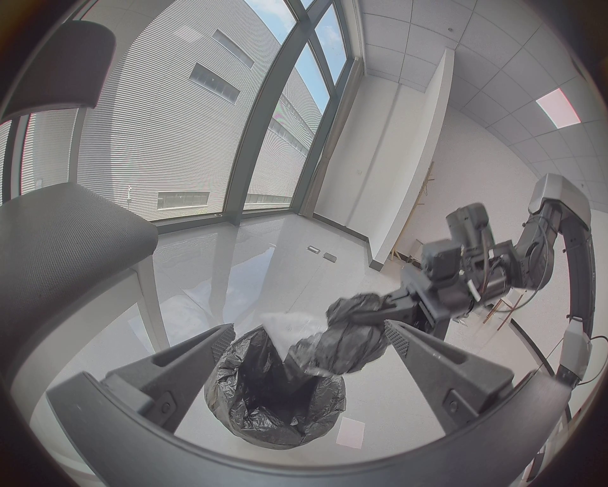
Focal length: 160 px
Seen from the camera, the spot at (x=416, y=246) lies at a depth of 2359 mm.
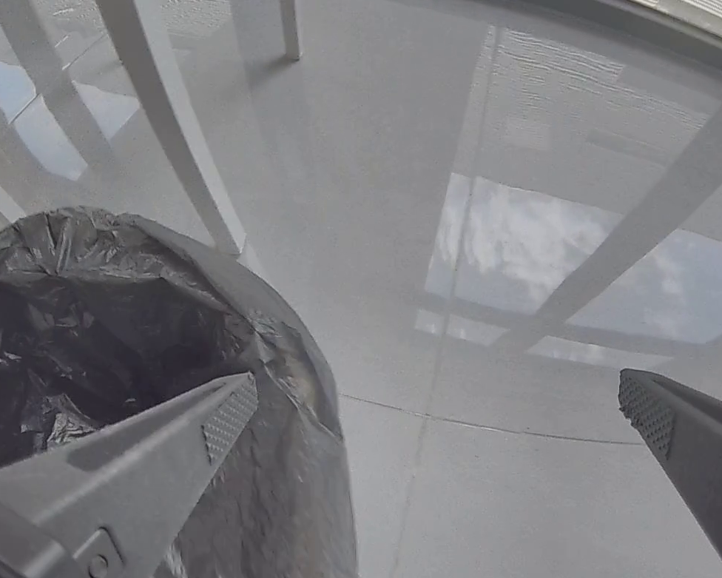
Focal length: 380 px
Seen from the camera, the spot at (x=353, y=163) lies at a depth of 479 mm.
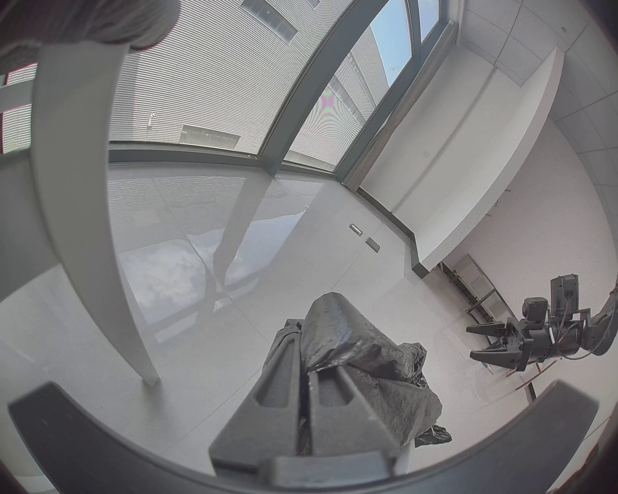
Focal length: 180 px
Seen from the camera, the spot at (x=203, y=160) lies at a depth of 792 mm.
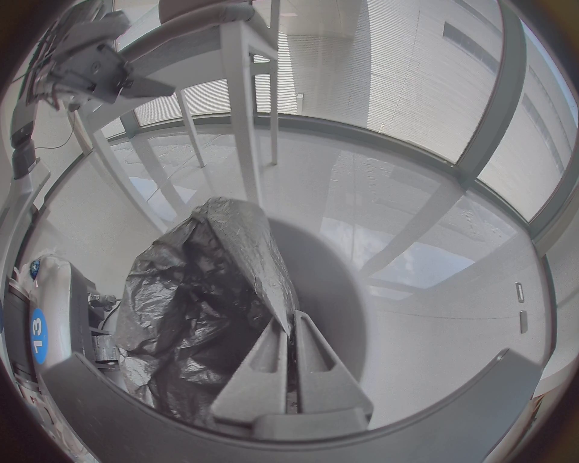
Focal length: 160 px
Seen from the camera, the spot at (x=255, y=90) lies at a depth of 766 mm.
